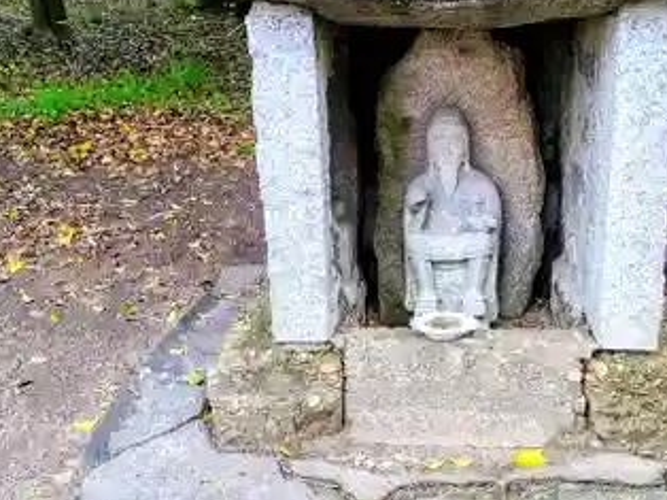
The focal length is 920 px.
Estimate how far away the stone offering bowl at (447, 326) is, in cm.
258.2
